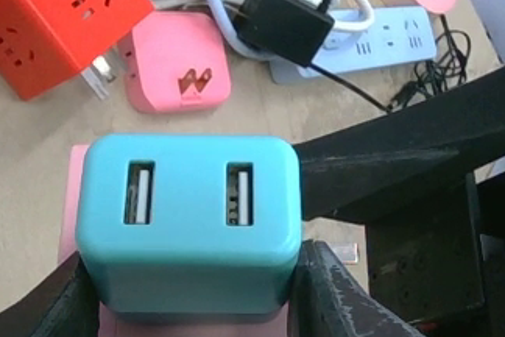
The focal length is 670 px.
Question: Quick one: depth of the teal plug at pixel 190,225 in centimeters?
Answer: Approx. 11.8 cm.

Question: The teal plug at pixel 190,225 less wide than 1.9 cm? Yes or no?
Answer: No.

